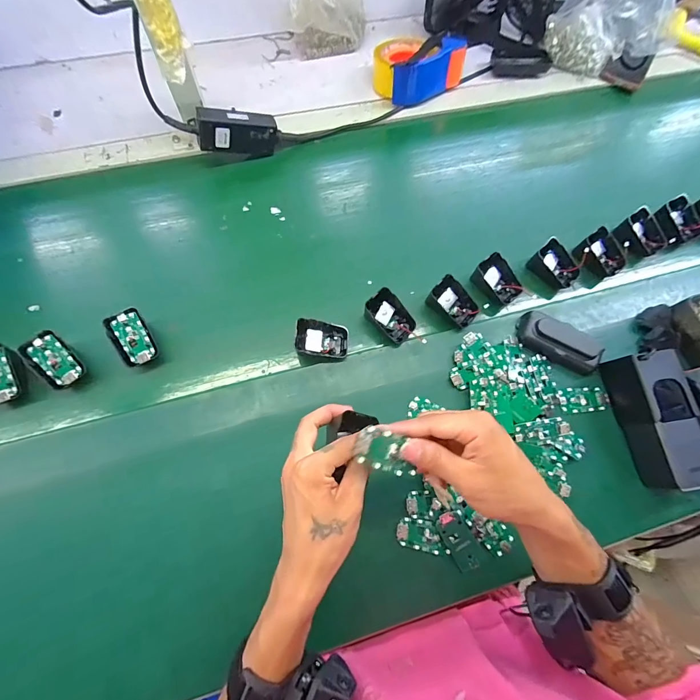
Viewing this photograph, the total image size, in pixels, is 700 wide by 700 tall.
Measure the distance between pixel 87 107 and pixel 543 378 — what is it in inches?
34.03

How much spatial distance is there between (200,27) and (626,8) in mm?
759

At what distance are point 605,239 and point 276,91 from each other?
618 millimetres

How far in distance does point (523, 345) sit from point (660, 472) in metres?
0.207

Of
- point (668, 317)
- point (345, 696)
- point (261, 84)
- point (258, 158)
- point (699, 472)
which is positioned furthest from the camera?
point (261, 84)

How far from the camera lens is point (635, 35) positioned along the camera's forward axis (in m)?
0.606

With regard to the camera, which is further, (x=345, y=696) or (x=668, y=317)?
(x=668, y=317)

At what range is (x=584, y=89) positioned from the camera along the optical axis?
0.699 metres

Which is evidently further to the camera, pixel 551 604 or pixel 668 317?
pixel 668 317

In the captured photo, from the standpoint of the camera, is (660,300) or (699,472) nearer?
(699,472)

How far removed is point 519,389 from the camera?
44.0 cm

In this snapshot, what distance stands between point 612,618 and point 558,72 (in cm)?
87.6

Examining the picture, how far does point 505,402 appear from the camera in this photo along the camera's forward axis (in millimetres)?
432

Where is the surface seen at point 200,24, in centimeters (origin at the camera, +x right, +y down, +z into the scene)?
(-28.2, -61.4, 66.5)

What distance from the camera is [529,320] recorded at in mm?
471

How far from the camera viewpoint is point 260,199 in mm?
551

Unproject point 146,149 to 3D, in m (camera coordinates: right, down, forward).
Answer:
(-0.334, -0.328, 0.578)

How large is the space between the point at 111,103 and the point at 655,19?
93.4cm

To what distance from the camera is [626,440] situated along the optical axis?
0.440 meters

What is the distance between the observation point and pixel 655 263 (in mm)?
551

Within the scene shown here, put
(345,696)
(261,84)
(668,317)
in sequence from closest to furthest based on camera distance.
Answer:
(345,696)
(668,317)
(261,84)

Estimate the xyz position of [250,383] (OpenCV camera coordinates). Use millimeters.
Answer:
(-123, 42, 437)

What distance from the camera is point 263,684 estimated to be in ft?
0.837
